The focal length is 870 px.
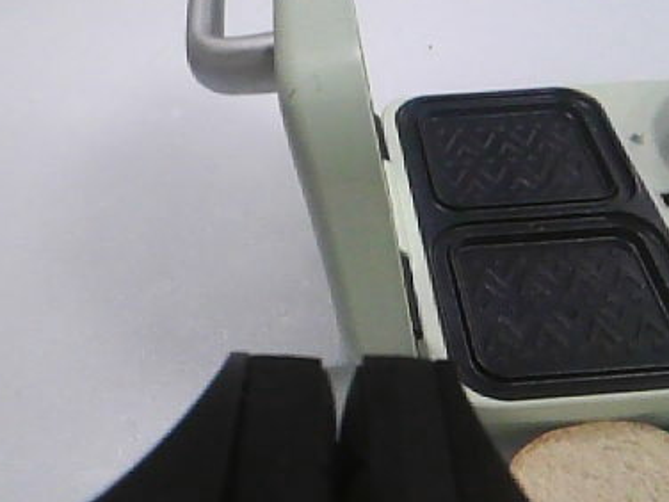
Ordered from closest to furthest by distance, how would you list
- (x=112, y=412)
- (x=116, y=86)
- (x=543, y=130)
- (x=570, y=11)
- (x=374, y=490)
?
(x=374, y=490) < (x=112, y=412) < (x=543, y=130) < (x=116, y=86) < (x=570, y=11)

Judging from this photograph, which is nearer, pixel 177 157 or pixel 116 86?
pixel 177 157

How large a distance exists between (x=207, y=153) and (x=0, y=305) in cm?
18.6

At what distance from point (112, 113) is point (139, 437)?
31.0 cm

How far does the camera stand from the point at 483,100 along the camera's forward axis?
0.60 metres

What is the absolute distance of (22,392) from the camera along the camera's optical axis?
1.646 feet

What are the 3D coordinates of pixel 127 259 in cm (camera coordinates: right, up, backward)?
(-13.6, -0.5, -57.6)

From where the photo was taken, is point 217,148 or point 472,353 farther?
point 217,148

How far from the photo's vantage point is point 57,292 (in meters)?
0.56

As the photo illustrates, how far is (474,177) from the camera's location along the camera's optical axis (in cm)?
54.0

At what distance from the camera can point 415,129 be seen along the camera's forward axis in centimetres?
57.6

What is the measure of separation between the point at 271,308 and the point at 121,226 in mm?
131

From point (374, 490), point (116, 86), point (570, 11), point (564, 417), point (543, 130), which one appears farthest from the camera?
point (570, 11)

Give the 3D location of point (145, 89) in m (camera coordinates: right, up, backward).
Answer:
(-0.156, 0.133, -0.717)

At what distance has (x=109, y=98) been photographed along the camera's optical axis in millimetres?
710

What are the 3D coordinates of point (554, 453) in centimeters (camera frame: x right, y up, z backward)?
(10.5, -9.6, -42.0)

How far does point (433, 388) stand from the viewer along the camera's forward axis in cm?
10.7

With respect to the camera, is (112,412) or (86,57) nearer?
(112,412)

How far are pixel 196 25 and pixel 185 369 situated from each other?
0.23 meters

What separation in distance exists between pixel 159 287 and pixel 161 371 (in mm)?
67

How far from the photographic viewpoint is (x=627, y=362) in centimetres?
43.9

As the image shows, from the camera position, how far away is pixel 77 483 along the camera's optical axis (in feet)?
1.51

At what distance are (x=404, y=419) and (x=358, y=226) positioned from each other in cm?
22.5
